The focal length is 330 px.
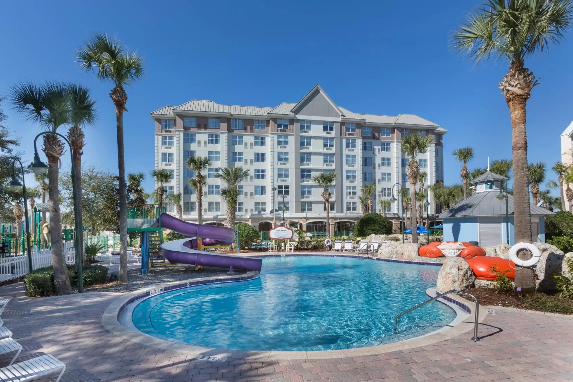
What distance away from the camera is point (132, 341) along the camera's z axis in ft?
20.2

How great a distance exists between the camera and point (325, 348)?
22.9 feet

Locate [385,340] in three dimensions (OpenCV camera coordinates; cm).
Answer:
(220, 334, 728)

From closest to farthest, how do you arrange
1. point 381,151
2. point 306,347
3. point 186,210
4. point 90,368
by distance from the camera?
point 90,368 → point 306,347 → point 186,210 → point 381,151

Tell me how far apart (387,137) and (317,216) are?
58.9ft

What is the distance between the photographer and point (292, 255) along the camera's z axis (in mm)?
25484

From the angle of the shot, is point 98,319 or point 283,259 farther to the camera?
point 283,259

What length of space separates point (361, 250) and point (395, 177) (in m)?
30.1

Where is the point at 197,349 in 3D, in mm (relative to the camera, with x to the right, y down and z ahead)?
(-1566, 2778, 5738)

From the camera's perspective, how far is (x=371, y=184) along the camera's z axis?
50375 mm

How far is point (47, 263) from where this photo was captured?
56.4ft

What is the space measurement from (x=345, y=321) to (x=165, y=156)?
41.2 m

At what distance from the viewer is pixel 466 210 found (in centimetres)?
2469

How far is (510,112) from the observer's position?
982cm

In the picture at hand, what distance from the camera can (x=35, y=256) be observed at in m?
16.2

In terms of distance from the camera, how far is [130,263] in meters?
21.1

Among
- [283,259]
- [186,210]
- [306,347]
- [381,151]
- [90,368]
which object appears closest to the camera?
[90,368]

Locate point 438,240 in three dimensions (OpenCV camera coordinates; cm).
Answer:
(1501, 495, 3234)

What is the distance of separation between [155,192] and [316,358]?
132 ft

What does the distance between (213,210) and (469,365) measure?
43062 mm

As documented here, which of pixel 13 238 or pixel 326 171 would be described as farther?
pixel 326 171

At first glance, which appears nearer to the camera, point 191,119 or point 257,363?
point 257,363

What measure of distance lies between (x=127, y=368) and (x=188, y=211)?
1619 inches
